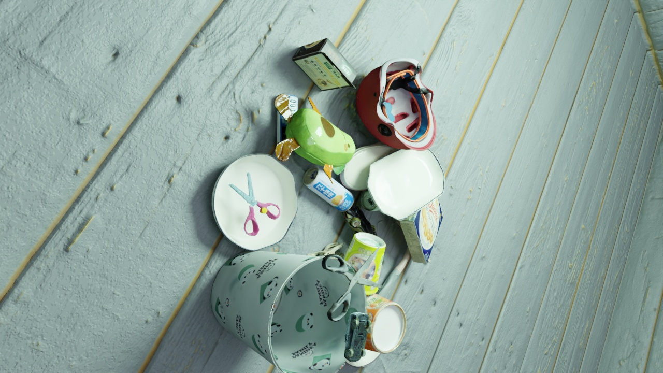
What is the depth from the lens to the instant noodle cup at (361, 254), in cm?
116.0
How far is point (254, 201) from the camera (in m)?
0.99
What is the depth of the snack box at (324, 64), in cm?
107.4
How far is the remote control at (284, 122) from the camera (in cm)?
107.0
